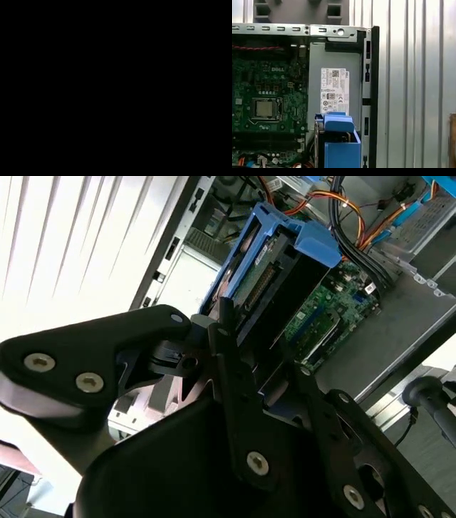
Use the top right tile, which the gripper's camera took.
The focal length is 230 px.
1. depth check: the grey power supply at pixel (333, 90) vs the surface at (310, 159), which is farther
the surface at (310, 159)
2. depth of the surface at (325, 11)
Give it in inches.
20.0 inches
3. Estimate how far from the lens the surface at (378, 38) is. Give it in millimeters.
343 millimeters
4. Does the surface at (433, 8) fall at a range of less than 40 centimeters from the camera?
no
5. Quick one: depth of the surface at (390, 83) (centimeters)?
51.8 centimeters
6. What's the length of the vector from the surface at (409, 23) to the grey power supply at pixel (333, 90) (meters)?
0.289 meters
